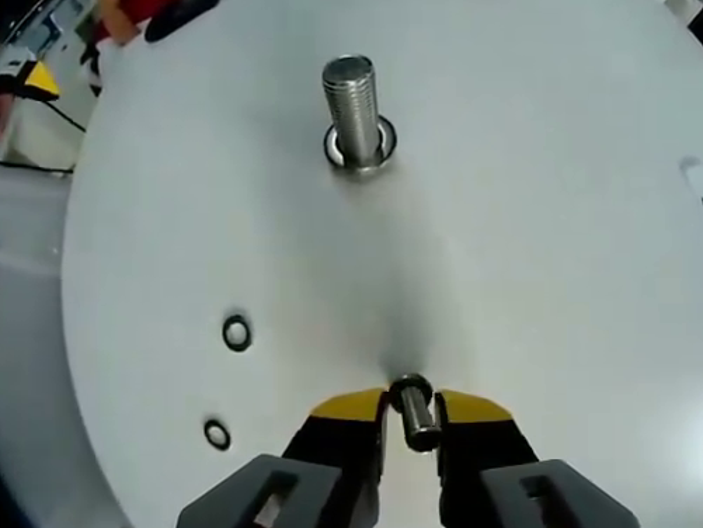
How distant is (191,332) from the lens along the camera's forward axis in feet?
0.501

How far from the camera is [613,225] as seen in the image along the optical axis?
0.128 m

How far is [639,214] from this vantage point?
0.126 metres

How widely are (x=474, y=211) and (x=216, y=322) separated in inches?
5.93

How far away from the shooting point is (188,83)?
0.197 m

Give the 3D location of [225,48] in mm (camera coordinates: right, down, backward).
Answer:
(-124, -192, -201)

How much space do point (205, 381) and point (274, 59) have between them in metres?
0.224

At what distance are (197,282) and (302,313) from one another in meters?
0.068

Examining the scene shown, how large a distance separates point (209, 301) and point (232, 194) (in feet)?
0.205

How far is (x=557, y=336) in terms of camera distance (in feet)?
0.407

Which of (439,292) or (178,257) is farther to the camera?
(178,257)

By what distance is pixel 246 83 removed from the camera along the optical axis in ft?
0.602

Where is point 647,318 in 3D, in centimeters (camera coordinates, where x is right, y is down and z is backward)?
(18.2, 3.5, -11.4)

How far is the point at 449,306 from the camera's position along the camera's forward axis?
5.34 inches

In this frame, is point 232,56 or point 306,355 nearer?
point 306,355

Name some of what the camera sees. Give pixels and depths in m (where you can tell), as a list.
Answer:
- white counter (540, 173): 0.141 m
- small bolt (417, 417)

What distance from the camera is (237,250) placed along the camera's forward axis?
0.514 ft

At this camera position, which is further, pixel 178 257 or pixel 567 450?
pixel 178 257
